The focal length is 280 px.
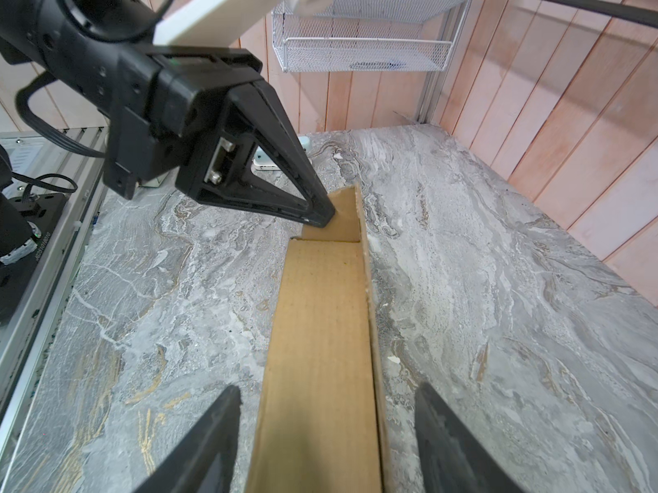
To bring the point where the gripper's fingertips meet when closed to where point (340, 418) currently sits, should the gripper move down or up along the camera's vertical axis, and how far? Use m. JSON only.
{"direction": "down", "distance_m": 0.020}

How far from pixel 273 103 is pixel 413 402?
0.877ft

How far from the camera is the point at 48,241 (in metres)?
0.351

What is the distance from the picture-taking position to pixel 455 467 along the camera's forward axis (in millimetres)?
67

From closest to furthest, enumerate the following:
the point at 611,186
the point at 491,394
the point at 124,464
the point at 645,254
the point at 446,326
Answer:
the point at 124,464
the point at 491,394
the point at 446,326
the point at 645,254
the point at 611,186

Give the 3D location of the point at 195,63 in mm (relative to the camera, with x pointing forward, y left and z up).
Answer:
(128, 62, 79)

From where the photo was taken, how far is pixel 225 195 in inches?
6.33

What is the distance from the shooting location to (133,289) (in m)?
0.326

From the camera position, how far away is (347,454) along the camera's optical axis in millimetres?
111

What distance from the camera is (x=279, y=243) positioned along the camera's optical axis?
0.389 metres

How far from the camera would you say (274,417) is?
118mm

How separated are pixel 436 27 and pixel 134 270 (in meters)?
0.708

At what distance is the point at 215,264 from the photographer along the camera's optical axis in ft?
1.173

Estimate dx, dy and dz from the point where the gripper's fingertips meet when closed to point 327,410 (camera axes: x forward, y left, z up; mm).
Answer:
(25, 2, -17)

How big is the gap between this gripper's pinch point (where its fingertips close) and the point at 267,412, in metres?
0.040

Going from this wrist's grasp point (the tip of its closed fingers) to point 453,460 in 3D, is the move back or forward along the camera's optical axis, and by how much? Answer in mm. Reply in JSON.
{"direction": "back", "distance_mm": 28}

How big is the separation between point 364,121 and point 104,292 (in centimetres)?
61.5

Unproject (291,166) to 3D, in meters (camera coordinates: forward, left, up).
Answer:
(0.152, 0.021, 0.042)

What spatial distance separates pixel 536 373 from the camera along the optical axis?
0.964 ft

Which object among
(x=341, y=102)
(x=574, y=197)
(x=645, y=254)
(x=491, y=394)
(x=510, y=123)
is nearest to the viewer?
(x=491, y=394)

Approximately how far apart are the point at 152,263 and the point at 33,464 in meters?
0.194

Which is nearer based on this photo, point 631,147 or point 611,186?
point 631,147

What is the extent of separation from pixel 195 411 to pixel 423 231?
359 millimetres

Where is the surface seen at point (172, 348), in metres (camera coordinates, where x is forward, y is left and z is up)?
(0.285, 0.161, -0.097)

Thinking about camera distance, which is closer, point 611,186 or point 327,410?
point 327,410

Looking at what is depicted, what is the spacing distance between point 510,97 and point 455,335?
1.618ft

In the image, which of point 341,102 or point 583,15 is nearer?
point 583,15
